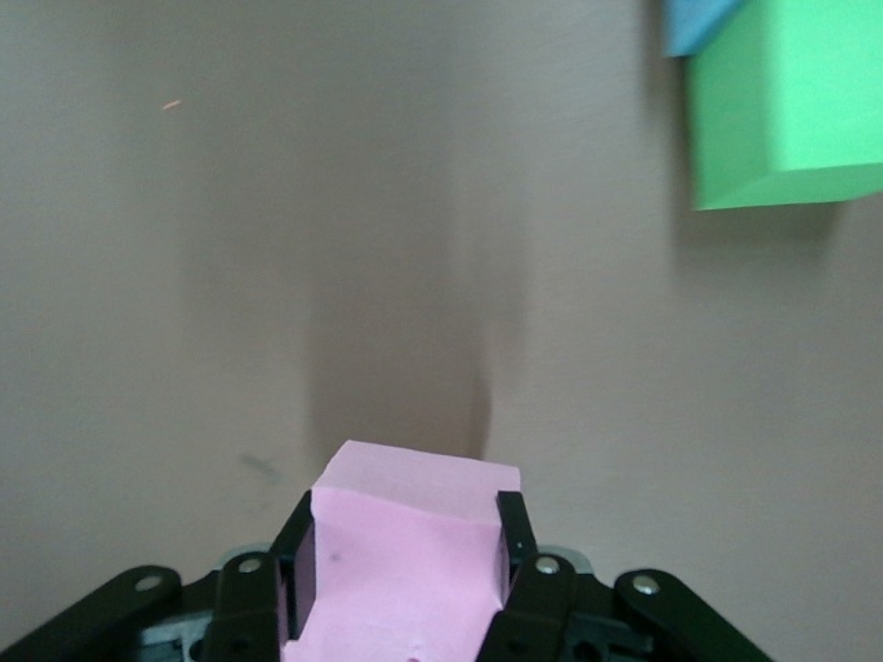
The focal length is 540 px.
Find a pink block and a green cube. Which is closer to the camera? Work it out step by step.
Pink block: pixel (409, 571), depth ≈ 13.4 cm
Green cube: pixel (787, 86), depth ≈ 16.0 cm
Depths: 13.4 < 16.0
Closer to the camera: pink block
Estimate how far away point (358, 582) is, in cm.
13.4
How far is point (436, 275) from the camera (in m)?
0.227
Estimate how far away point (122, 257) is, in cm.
23.4
